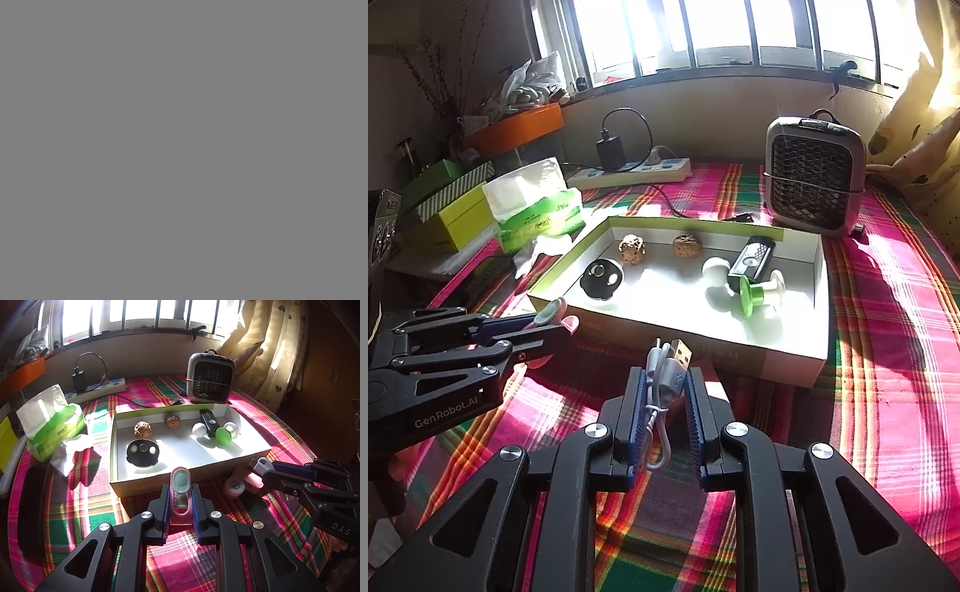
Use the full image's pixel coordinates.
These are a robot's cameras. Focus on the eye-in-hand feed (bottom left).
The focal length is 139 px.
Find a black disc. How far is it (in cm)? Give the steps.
Pixel: (142, 453)
Endpoints: (126, 453), (159, 453)
Size in pixels = 159 - 126 = 33 px
True size ≈ 4.7 cm
Depth = focal length × true size / size in pixels = 139 × 4.7 / 33 = 19.8 cm
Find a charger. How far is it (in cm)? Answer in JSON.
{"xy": [79, 381], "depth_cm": 30.5}
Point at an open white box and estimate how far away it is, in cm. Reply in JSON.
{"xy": [247, 455], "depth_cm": 17.4}
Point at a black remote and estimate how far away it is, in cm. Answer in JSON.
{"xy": [209, 422], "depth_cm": 24.4}
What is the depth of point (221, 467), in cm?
17.1
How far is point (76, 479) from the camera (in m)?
0.164
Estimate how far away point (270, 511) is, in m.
0.155
